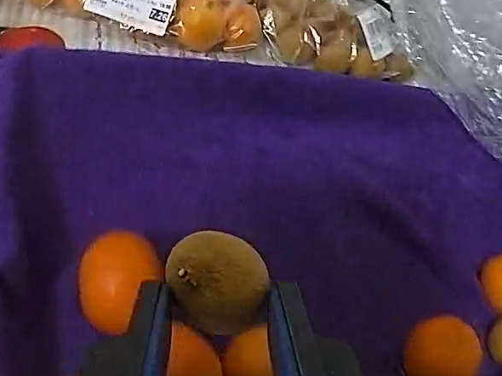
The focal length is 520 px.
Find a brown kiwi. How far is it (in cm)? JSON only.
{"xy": [218, 276], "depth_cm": 11.5}
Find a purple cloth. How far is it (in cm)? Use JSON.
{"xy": [311, 152], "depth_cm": 30.7}
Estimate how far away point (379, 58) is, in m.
0.356
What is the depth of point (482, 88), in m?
0.334
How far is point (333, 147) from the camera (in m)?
0.313
